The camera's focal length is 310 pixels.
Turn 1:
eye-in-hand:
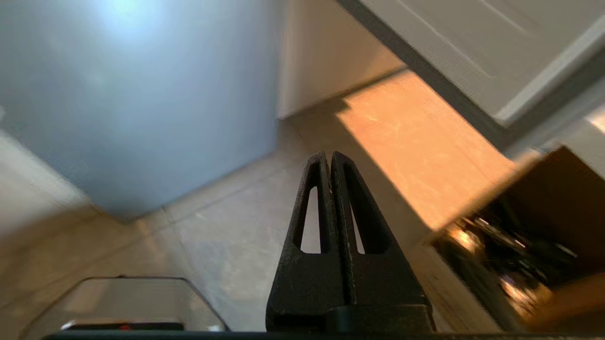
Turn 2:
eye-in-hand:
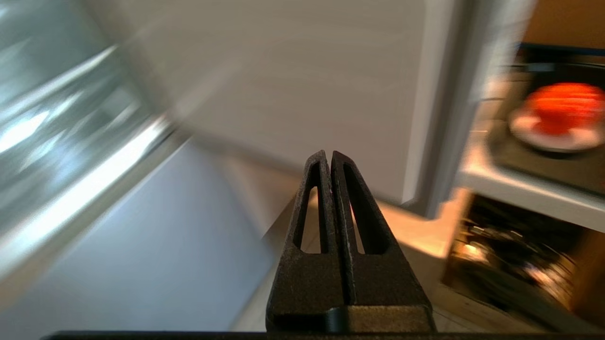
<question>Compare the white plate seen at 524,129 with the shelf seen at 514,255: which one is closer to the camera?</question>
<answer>Comparing the white plate seen at 524,129 with the shelf seen at 514,255, the nearer to the camera is the white plate.</answer>
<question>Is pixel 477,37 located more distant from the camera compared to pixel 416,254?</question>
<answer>No.</answer>
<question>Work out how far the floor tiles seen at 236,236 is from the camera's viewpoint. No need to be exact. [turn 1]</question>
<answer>The camera sees the floor tiles seen at 236,236 at a depth of 109 cm.</answer>
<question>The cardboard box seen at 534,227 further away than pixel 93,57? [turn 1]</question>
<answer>Yes.</answer>
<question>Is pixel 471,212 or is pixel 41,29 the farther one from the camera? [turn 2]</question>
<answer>Of pixel 471,212 and pixel 41,29, the camera is farther from pixel 471,212.</answer>
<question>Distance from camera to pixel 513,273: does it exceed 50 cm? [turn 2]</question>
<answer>Yes.</answer>
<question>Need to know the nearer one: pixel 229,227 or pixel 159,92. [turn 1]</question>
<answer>Pixel 229,227 and pixel 159,92 differ in depth, and the closer of them is pixel 159,92.</answer>
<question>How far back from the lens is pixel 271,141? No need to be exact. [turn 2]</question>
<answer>Along the camera's viewing axis, pixel 271,141 is 50 cm out.</answer>
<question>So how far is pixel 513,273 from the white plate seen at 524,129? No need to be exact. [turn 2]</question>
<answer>The distance separating pixel 513,273 and the white plate seen at 524,129 is roughly 89 cm.</answer>
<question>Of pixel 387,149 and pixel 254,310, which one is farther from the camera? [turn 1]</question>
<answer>Checking pixel 254,310 against pixel 387,149, the farther from the camera turns out to be pixel 387,149.</answer>
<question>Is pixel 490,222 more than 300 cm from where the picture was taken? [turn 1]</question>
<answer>No.</answer>
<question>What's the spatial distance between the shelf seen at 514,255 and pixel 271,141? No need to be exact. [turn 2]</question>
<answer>Measured in 3D, the distance from the shelf seen at 514,255 to pixel 271,141 is 113 cm.</answer>
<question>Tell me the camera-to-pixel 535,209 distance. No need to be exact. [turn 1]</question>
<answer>The z-distance from the camera to pixel 535,209 is 106 cm.</answer>
